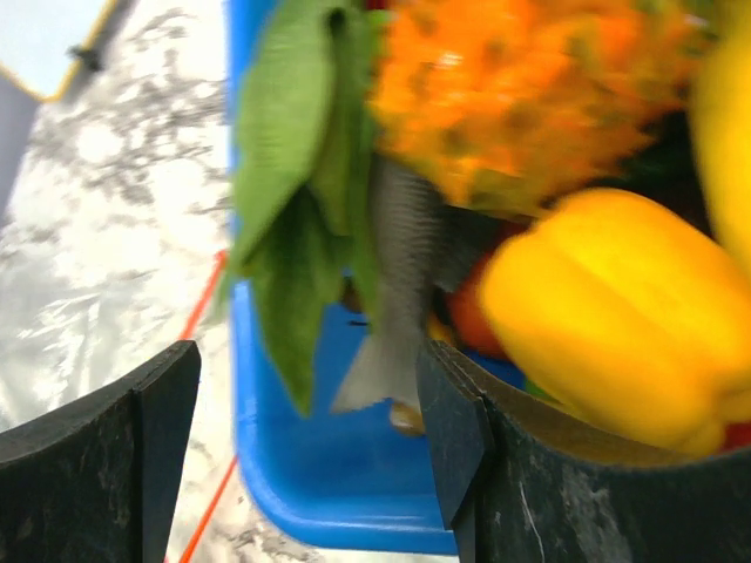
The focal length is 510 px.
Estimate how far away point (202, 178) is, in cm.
47.5
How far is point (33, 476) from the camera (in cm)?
6.4
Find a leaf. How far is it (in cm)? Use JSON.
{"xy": [298, 260], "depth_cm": 21.7}
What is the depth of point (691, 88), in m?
0.16
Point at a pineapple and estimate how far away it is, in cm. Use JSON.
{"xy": [527, 87], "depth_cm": 13.9}
